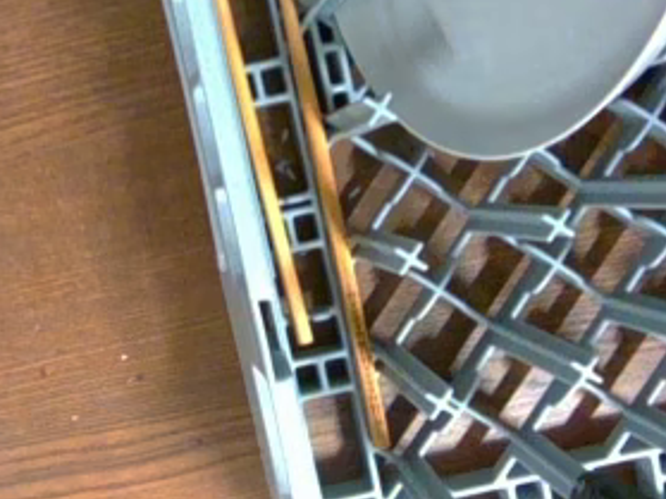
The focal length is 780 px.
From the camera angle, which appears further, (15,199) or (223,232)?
(15,199)

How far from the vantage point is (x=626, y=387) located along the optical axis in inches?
15.76

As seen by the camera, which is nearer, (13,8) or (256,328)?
(256,328)

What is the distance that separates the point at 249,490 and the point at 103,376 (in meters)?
0.090

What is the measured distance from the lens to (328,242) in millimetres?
356

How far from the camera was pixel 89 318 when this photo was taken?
36.0cm

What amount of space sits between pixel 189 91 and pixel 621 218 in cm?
20.8

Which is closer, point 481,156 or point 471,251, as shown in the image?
point 481,156

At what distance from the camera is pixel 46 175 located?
35.2 cm

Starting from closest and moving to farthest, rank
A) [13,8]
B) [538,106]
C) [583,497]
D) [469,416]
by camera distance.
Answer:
[583,497]
[538,106]
[13,8]
[469,416]

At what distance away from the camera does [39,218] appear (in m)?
0.352

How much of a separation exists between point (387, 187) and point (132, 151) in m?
0.121

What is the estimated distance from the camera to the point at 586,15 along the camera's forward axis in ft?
0.778

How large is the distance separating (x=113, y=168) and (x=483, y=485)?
226 millimetres

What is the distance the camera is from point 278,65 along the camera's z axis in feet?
1.138

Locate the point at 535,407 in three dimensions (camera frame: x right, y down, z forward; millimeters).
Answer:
(90, 72, 383)

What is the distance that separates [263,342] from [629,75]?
13.6 centimetres

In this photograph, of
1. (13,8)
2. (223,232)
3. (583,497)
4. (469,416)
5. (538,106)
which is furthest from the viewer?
(469,416)

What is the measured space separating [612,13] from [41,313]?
26.7 cm

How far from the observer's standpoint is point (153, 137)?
1.179 feet

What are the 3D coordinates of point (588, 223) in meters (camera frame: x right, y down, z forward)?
(0.116, -0.013, 0.392)

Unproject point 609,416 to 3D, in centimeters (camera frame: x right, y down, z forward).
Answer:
(12.7, 7.8, 39.9)

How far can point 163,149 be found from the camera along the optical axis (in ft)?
1.183
